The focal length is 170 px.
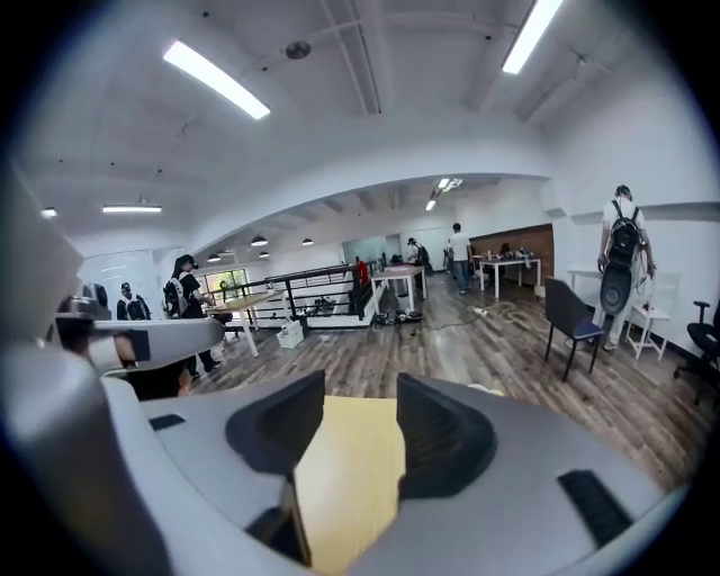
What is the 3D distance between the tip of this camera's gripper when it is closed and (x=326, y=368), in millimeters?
1936

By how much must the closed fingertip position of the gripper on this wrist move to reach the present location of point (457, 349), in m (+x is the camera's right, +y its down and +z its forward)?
(1.088, 0.627, 1.637)

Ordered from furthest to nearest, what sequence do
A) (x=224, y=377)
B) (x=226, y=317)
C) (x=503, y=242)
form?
(x=503, y=242) > (x=226, y=317) > (x=224, y=377)

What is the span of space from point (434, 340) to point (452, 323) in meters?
0.598

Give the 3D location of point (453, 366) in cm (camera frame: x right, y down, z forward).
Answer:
(90.0, 75.4, 148.1)

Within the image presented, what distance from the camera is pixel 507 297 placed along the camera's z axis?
2.986 meters

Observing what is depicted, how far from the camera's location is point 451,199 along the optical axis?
5243 millimetres

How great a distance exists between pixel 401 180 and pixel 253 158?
117.98 inches

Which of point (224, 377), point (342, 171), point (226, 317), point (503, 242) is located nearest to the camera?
point (224, 377)

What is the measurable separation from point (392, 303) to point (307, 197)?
286.2cm

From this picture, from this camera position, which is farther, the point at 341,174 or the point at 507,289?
the point at 507,289

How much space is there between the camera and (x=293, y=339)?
244.0cm

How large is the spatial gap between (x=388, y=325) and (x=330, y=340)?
0.963 metres

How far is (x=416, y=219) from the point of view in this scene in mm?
5674

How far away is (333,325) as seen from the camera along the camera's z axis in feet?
9.522

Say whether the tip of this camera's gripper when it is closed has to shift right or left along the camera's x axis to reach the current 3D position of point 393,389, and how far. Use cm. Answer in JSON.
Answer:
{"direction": "right", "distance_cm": 26.8}

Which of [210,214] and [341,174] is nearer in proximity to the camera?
[341,174]

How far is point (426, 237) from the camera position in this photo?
5.735 meters

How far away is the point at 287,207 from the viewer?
8.791ft

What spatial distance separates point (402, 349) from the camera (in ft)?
6.472

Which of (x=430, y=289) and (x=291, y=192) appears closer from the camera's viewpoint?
(x=291, y=192)

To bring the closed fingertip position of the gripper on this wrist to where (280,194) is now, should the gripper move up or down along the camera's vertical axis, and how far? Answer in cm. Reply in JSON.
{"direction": "up", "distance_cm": 179.5}

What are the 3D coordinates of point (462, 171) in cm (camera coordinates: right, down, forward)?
(148.8, -176.6, 200.9)

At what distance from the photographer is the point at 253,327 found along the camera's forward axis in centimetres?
347.2

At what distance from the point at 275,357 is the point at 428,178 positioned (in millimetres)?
3468

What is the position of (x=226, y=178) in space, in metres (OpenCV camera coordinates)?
(-3.061, -2.516, 2.792)

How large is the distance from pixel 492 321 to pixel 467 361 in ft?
3.837
